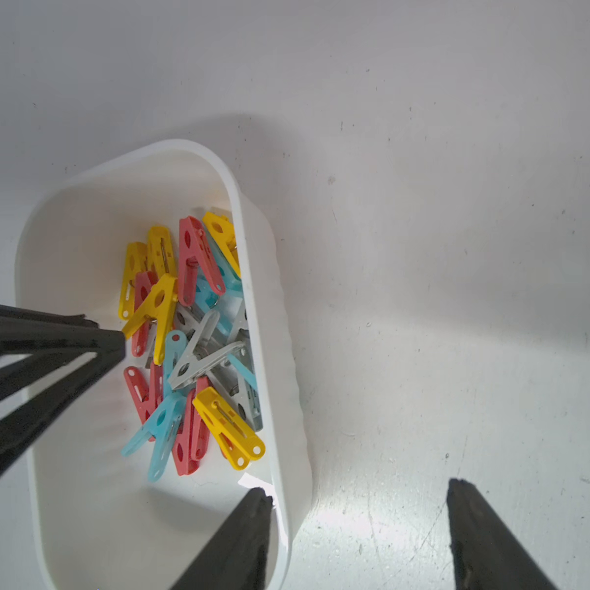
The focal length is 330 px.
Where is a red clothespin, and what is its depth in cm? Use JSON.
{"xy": [197, 259], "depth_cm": 22.6}
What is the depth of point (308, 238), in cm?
22.2
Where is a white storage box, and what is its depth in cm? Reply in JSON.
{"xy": [122, 531], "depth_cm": 22.0}
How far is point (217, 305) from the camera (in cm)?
23.0
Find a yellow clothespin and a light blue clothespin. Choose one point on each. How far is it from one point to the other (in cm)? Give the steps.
Yellow clothespin: pixel (135, 261), depth ≈ 24.5 cm
Light blue clothespin: pixel (162, 427), depth ≈ 22.1 cm
Difference across the image ≈ 11.1 cm
Depth difference = 24.5 - 22.1 = 2.4 cm
Total distance = sqrt(difference across the image^2 + depth difference^2) = sqrt(11.1^2 + 2.4^2) = 11.4 cm
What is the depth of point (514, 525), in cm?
18.5
